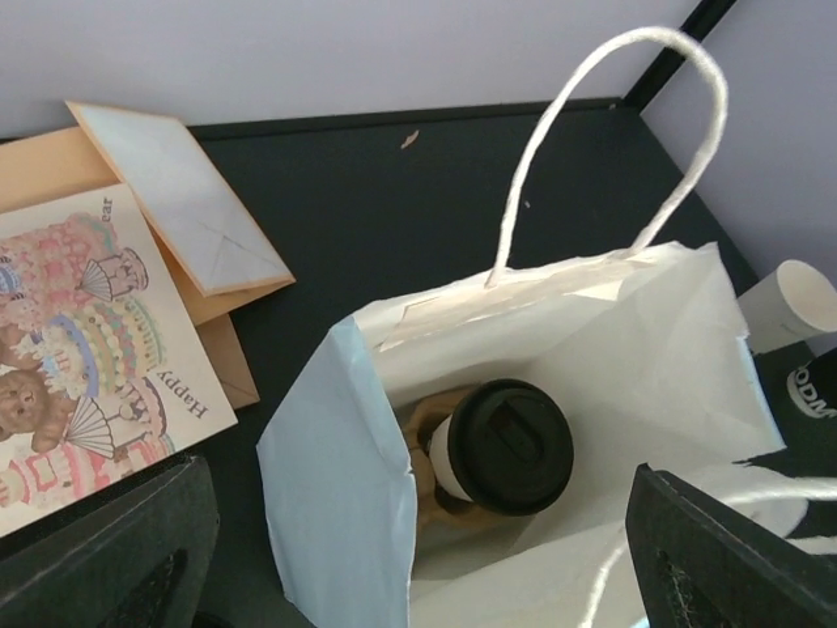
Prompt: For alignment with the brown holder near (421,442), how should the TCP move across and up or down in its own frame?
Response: 0.3 centimetres left / 19.3 centimetres down.

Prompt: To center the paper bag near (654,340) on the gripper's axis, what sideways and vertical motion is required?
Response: 13.5 centimetres right / 7.1 centimetres down.

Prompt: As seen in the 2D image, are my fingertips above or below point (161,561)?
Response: Above.

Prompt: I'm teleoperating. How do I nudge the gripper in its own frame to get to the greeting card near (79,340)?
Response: 24.4 centimetres left / 9.8 centimetres down / 24.1 centimetres forward.

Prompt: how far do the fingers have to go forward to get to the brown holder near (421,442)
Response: 25.2 centimetres.

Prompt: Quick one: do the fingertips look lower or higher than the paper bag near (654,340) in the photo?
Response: Lower.

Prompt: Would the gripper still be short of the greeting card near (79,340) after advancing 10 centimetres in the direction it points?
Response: Yes.

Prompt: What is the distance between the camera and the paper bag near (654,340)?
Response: 30.2 centimetres.

